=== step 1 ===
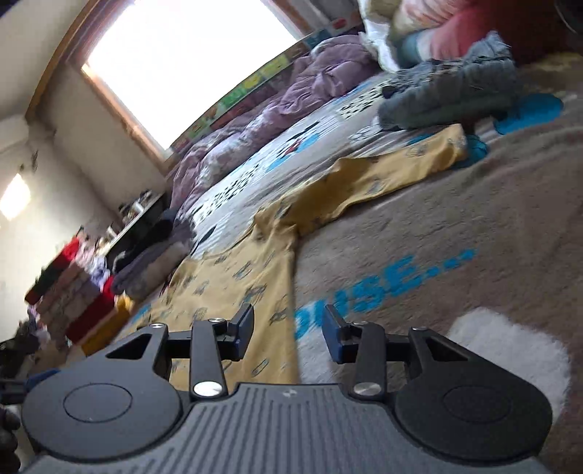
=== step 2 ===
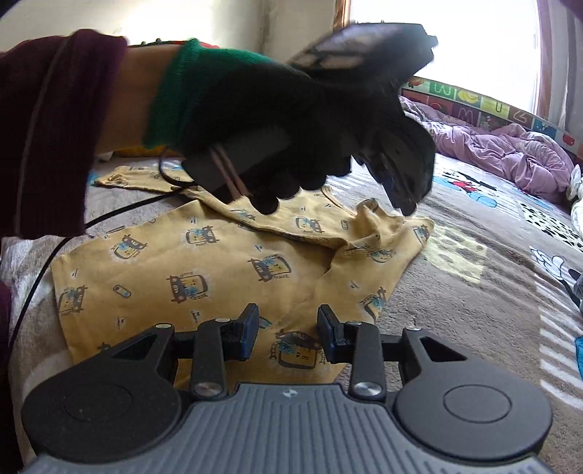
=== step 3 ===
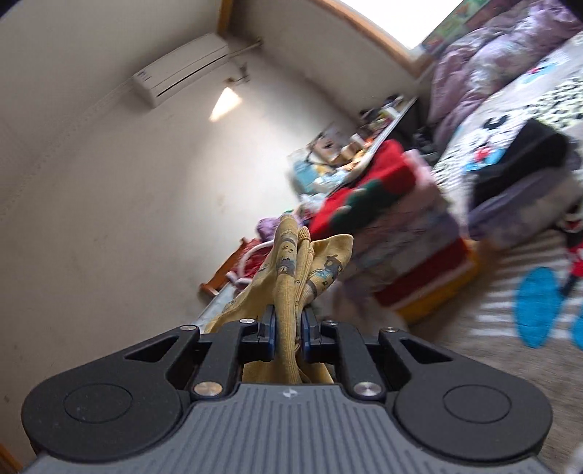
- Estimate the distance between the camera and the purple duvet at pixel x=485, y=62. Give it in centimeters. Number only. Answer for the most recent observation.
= 80.5
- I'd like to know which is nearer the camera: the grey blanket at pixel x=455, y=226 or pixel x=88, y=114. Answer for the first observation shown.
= grey blanket at pixel x=455, y=226
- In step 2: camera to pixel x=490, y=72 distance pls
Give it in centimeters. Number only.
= 106.1
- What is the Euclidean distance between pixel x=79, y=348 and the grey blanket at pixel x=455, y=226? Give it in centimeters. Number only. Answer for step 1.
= 81.7
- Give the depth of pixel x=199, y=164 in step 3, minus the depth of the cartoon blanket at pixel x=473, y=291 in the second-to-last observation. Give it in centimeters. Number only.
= 153.2
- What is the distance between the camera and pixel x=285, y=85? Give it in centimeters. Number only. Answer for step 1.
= 155.4
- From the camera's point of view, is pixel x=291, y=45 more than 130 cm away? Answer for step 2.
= Yes.
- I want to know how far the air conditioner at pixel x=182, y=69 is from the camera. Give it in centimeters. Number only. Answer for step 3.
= 166.8
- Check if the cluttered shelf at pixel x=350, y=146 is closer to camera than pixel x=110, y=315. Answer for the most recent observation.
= No.
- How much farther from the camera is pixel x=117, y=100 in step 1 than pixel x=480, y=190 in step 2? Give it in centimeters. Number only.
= 109.6
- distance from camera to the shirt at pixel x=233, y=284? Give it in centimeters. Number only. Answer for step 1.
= 33.2
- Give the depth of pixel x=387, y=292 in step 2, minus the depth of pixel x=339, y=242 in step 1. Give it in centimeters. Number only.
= -5.7
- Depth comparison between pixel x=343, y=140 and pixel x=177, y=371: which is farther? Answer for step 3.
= pixel x=343, y=140
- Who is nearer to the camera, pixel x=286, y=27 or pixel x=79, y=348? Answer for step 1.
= pixel x=79, y=348
